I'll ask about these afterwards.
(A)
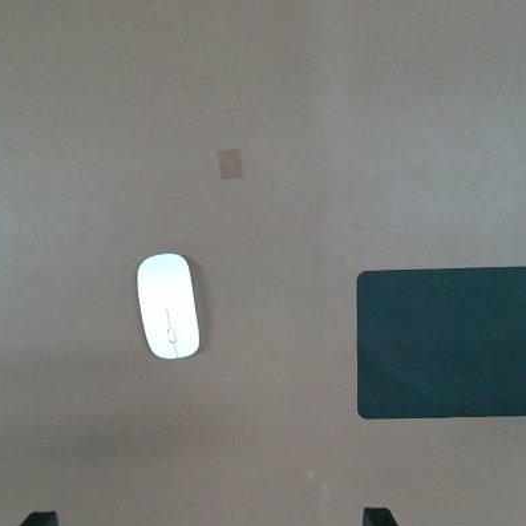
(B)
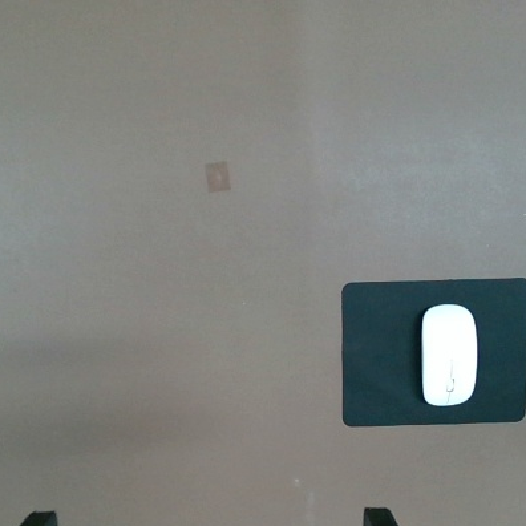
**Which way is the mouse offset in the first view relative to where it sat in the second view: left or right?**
left

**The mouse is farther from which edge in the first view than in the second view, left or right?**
right

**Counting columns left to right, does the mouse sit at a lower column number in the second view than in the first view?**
no

